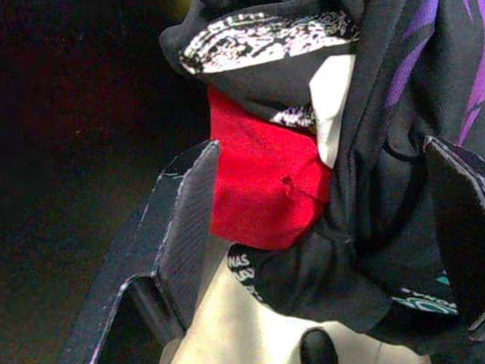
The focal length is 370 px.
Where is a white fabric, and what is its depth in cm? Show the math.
Position in the image: (330, 81)
Edge pixels: (317, 150), (335, 56)
Span in the image = √((335 − 317)² + (150 − 56)²) = 96 px
True span ≈ 4.4 cm
Depth = focal length × true span ÷ span in the image = 370 × 4.4 ÷ 96 = 17.0 cm
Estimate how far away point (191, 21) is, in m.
0.191
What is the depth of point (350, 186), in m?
0.160
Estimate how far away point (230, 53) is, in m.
0.175
